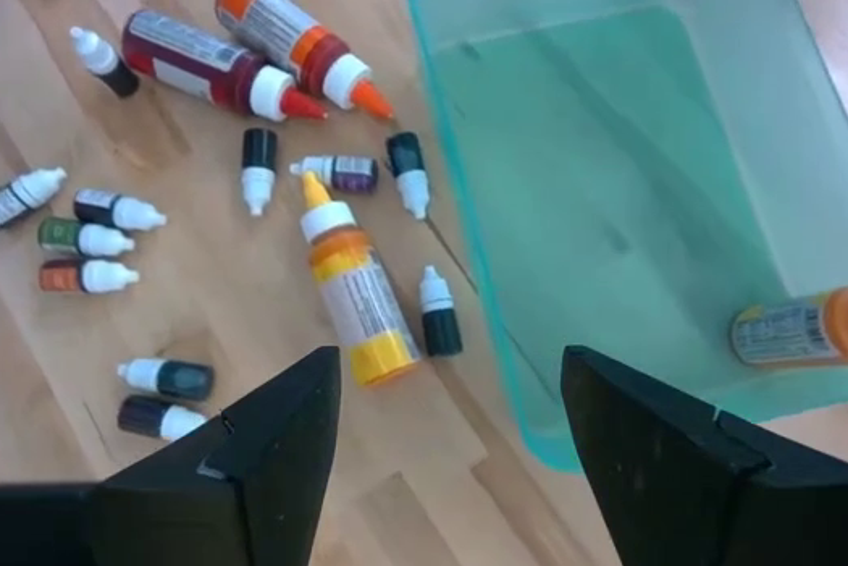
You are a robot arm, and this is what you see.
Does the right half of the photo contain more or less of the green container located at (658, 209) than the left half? more
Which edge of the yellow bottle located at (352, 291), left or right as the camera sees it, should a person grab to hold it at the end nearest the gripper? right
